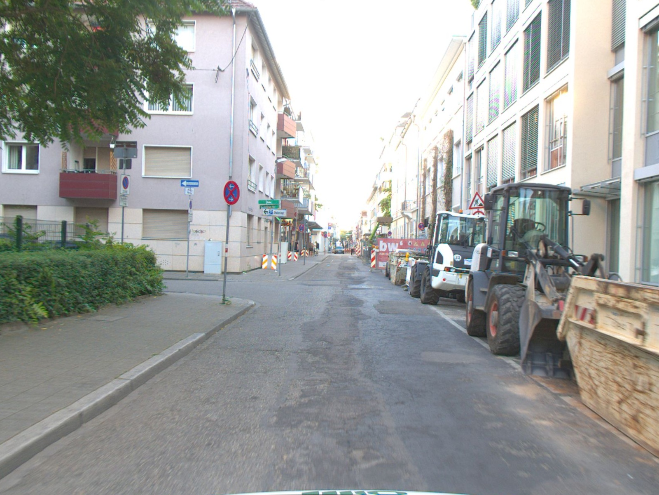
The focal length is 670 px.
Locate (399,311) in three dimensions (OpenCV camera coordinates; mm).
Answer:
(1550, 1342, 14734)

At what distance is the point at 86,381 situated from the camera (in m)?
6.67

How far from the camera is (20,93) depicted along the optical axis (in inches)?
662

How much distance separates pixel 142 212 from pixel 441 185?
66.7 feet

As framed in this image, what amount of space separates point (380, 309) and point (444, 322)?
242 centimetres

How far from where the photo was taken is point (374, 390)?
22.4ft

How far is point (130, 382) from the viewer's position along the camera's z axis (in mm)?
7075

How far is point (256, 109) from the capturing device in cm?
3490

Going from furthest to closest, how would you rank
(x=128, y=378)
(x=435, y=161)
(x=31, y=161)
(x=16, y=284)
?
(x=435, y=161), (x=31, y=161), (x=16, y=284), (x=128, y=378)

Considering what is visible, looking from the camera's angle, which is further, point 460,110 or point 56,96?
point 460,110

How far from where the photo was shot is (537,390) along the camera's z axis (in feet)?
22.8

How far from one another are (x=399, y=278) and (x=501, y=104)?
898 centimetres

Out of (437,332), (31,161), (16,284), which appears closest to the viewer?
(16,284)

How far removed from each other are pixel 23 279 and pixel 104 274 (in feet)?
11.6

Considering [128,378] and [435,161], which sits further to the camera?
[435,161]

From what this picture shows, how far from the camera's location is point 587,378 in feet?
22.8

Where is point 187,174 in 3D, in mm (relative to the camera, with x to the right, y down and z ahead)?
(-6564, -3232, 30685)

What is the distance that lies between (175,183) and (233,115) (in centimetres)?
400

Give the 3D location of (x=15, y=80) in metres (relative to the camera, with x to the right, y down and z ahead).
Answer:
(-8.04, -4.07, 16.89)

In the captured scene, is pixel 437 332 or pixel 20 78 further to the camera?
pixel 20 78

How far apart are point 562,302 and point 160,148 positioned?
2578 centimetres

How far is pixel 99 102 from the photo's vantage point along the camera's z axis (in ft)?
44.6

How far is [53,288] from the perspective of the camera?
36.6 ft
